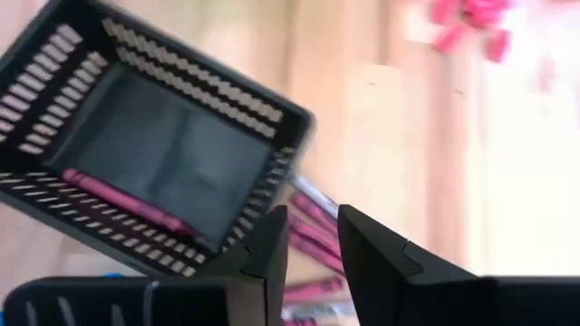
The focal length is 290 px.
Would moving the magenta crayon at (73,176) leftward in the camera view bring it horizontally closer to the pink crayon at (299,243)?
no
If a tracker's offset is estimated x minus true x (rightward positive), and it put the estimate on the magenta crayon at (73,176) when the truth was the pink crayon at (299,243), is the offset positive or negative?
negative
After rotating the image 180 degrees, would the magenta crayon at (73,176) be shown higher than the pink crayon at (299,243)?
no
